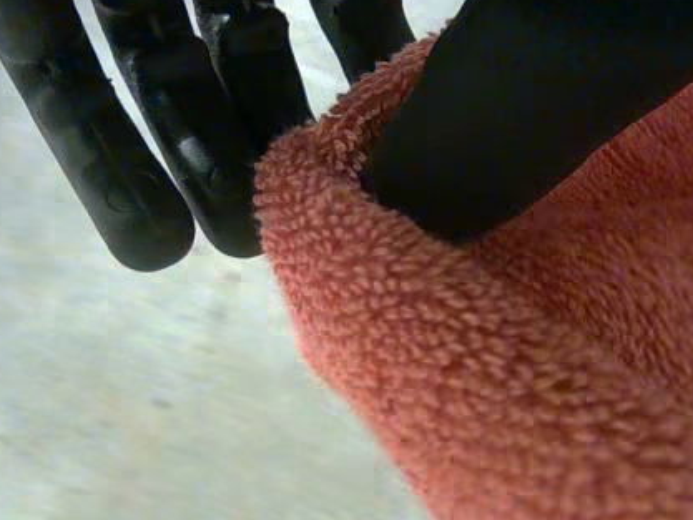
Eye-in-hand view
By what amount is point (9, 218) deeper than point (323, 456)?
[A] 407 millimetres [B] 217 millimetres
B
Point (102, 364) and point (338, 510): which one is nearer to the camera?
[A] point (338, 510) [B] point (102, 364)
A
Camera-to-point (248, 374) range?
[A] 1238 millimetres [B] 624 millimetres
B
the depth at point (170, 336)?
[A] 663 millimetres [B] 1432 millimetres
A
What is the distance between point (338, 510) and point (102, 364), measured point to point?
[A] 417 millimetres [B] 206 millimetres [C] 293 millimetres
C
